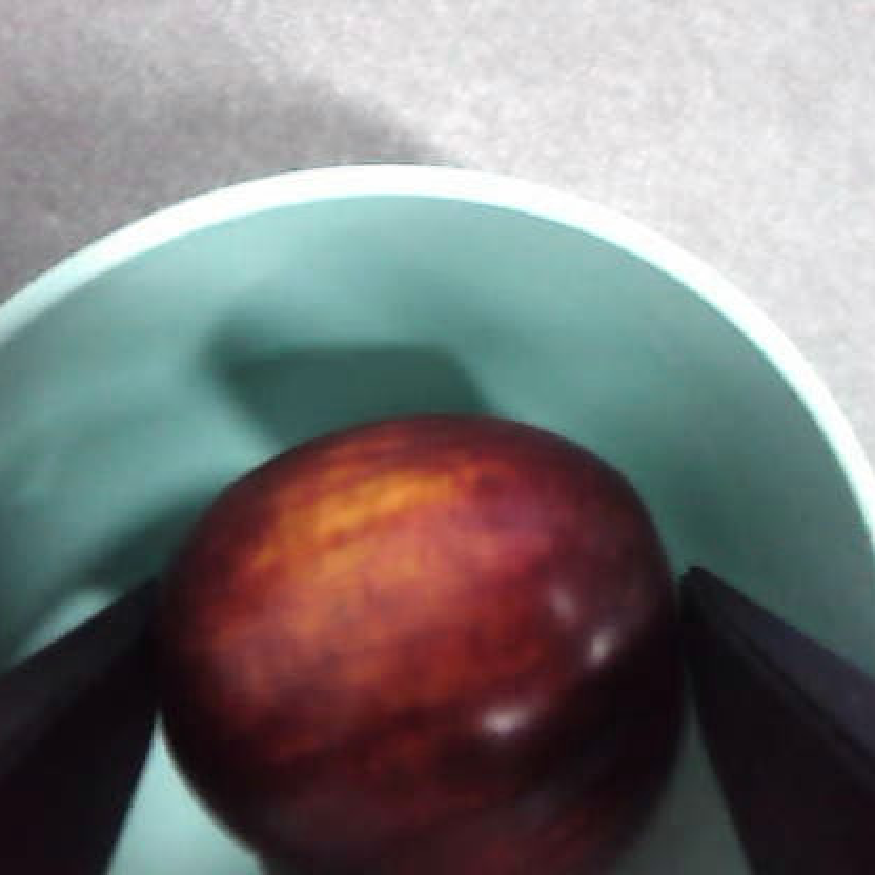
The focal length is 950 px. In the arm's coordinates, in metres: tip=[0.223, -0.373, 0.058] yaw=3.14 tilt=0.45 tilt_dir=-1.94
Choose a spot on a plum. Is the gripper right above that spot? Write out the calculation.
Plum: pixel (419, 642)
Where the gripper would land: (438, 600)
Gap right in the picture ~ -0.007 m
Gap up in the picture ~ 0.002 m
Picture right, in the arm's axes = (cos(yaw), sin(yaw)) = (cos(3.14), sin(3.14)) = (-1.000, 0.002)
Picture up, in the arm's axes = (-sin(yaw), cos(yaw)) = (-0.002, -1.000)
Move = gap right * picture right + gap up * picture up = -0.007 * (-1.000, 0.002) + 0.002 * (-0.002, -1.000) = (0.007, -0.002) m
Target = tip + move = (0.223, -0.373) + (0.007, -0.002) = (0.230, -0.375) m
Distance to move = sqrt(0.007**2 + (-0.002)**2) = 0.007 m
Lined up (within 0.02 m)? 0.007 < 0.02, so yes
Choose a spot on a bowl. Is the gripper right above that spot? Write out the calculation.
Bowl: pixel (375, 205)
Where the gripper would land: (438, 600)
Gap right in the picture ~ -0.010 m
Gap up in the picture ~ 0.046 m
Picture right, in the arm's axes = (cos(yaw), sin(yaw)) = (cos(3.14), sin(3.14)) = (-1.000, 0.002)
Picture up, in the arm's axes = (-sin(yaw), cos(yaw)) = (-0.002, -1.000)
Move = gap right * picture right + gap up * picture up = -0.010 * (-1.000, 0.002) + 0.046 * (-0.002, -1.000) = (0.010, -0.046) m
Target = tip + move = (0.223, -0.373) + (0.010, -0.046) = (0.233, -0.419) m
Distance to move = sqrt(0.010**2 + (-0.046)**2) = 0.047 m
Lined up (within 0.02 m)? 0.047 >= 0.02, so no
